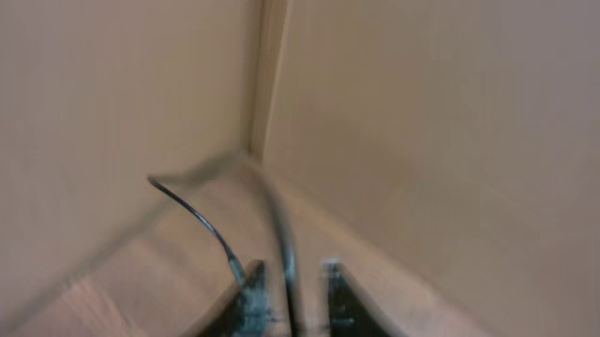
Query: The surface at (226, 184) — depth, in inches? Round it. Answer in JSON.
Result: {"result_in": 26}
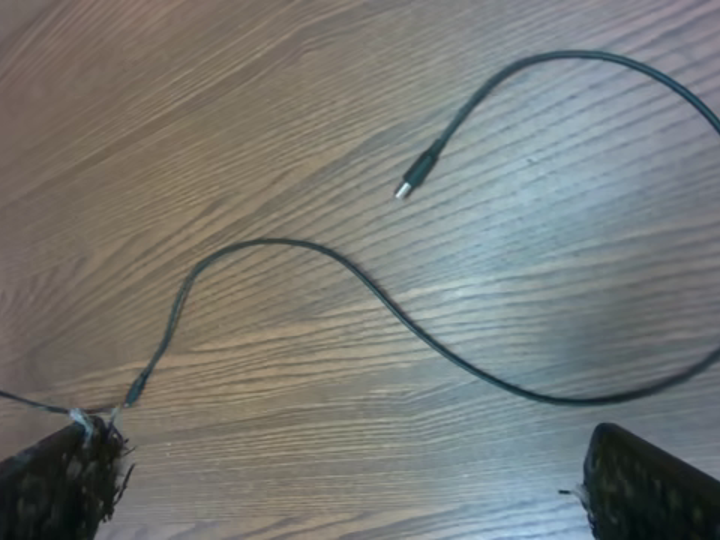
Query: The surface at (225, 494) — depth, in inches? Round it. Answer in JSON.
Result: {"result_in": 18}
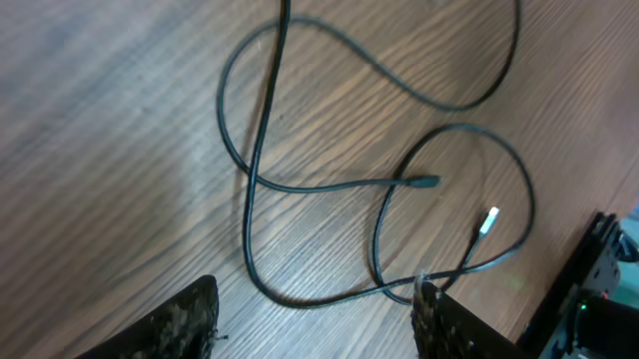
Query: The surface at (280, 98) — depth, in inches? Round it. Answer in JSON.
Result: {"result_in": 9}
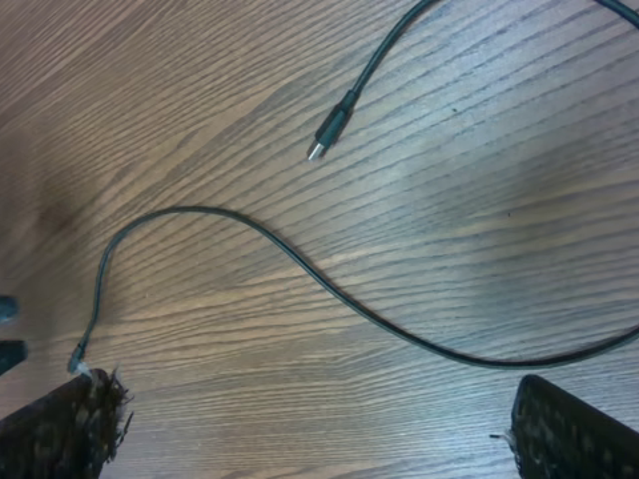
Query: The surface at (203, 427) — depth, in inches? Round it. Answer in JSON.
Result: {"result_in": 15}
